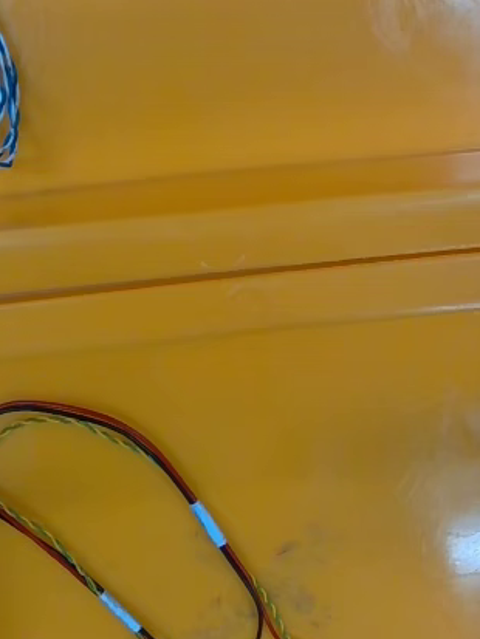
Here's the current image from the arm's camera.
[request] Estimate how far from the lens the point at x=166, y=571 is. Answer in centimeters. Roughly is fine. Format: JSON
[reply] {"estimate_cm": 24}
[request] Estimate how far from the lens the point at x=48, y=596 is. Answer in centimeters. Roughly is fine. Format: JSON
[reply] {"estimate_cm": 24}
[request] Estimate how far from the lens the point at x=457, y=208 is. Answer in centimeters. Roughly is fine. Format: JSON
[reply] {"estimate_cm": 15}
